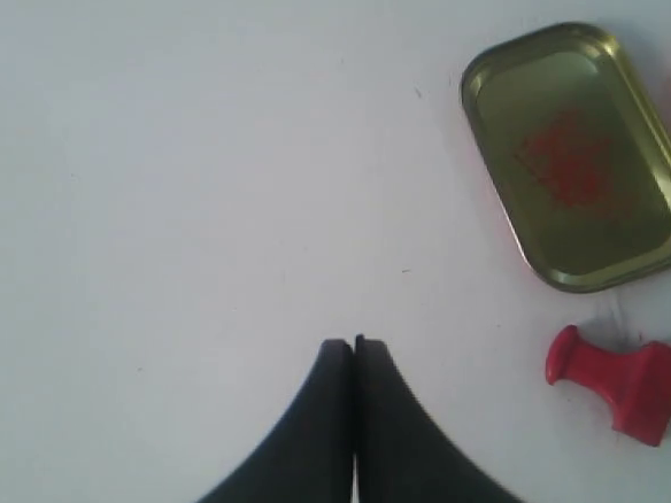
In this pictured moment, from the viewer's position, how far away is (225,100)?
0.33 m

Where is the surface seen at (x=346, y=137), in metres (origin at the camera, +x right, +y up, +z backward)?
(0.006, 0.064, -0.314)

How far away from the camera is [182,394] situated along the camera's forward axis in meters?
0.30

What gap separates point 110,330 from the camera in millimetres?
310

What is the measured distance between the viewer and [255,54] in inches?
13.27

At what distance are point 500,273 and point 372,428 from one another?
215 mm

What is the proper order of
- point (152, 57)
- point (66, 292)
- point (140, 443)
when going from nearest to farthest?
point (140, 443)
point (66, 292)
point (152, 57)

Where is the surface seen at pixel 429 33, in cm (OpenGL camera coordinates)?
(5.4, 12.5, -32.0)

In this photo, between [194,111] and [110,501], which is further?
[194,111]

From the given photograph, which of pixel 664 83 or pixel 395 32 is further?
pixel 395 32

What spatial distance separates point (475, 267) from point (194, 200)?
159mm

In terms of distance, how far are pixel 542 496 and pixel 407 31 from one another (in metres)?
0.25

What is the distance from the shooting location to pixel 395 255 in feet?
0.96

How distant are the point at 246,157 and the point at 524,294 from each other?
0.17m

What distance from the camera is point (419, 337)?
0.28 metres

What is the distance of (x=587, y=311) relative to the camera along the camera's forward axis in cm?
27.3

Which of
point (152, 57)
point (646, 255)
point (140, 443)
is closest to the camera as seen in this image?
point (646, 255)

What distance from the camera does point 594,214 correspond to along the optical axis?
0.919 ft

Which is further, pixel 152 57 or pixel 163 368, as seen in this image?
pixel 152 57

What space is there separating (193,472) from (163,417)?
0.102 feet

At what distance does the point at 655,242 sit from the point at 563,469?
0.377 ft

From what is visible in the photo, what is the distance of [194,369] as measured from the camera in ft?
0.98

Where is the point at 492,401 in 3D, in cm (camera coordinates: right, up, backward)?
(7.4, -7.1, -27.1)
